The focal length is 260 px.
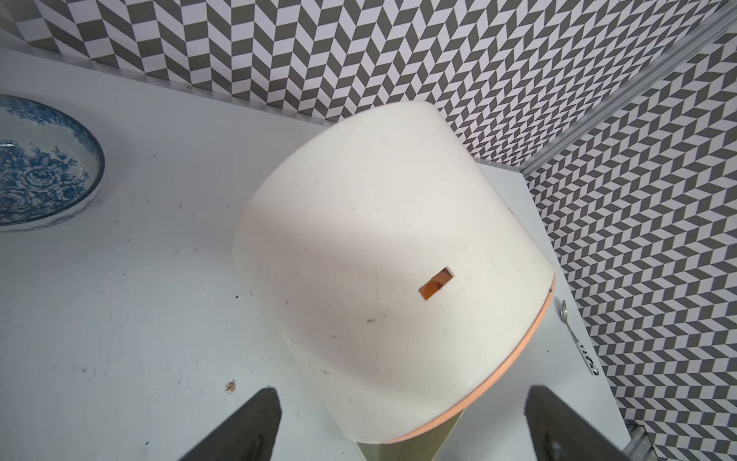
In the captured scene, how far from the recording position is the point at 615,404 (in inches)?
24.14

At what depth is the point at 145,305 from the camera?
26.4 centimetres

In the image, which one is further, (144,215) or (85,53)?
(85,53)

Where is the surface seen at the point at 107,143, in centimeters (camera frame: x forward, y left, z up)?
(29.9, 32.8, 11.2)

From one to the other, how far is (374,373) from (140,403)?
25.2 cm

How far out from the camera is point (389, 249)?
145mm

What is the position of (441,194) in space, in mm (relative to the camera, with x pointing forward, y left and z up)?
(164, -33, 31)

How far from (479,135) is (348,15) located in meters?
0.41

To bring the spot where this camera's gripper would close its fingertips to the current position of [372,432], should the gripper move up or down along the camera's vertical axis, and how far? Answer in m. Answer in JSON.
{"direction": "down", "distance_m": 0.053}

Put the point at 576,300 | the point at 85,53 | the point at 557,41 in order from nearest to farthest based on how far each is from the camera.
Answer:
the point at 85,53 → the point at 557,41 → the point at 576,300

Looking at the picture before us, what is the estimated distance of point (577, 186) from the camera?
0.74m

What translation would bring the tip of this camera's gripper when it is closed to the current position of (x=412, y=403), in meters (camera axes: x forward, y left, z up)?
(0.046, -0.012, -0.030)

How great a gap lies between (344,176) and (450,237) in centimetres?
7.1

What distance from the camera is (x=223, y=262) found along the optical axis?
31.3cm

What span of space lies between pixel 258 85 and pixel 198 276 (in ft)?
0.97

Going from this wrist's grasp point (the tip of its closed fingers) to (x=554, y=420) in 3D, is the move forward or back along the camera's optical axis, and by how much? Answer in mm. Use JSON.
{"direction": "back", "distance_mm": 21}

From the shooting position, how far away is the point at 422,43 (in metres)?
0.41

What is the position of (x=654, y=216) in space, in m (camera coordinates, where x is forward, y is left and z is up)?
(0.610, -0.625, 0.070)

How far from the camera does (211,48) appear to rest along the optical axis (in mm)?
353

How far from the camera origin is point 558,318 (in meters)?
0.63

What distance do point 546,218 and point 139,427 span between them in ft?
3.13

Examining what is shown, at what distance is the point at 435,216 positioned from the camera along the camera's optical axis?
15.6cm

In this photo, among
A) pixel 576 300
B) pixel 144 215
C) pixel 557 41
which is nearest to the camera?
pixel 144 215

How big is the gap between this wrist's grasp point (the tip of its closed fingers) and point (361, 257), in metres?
0.07

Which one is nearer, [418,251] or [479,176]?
[418,251]

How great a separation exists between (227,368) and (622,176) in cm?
90.3
